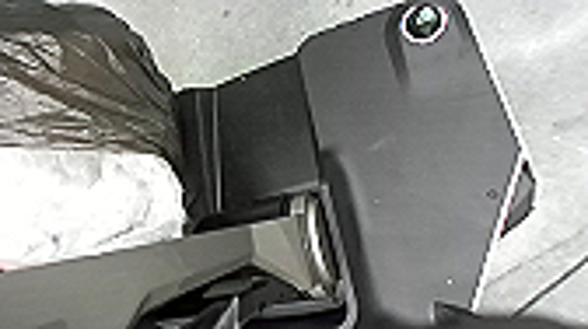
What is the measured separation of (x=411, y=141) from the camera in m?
0.440

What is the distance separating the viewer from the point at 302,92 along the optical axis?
21.29 inches

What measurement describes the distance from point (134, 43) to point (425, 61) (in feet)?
1.221

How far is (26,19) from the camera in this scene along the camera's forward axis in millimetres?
292

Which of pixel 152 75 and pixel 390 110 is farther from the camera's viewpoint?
pixel 390 110

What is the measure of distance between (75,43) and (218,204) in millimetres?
343

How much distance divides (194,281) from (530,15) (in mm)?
770

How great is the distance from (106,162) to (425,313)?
355 millimetres

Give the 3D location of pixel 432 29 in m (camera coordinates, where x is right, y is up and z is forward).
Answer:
(0.174, 0.168, 0.394)

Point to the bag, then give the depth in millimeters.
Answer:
(78, 78), 299 millimeters

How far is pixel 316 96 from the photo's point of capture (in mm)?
491

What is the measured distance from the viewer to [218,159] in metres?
0.602

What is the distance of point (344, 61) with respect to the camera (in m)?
0.476

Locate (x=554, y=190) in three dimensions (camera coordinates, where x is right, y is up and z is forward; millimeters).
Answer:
(481, -49, 580)

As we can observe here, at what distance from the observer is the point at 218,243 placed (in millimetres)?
222

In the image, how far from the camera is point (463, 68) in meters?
0.419

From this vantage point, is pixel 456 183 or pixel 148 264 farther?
pixel 456 183

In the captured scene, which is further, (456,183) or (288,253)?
(456,183)
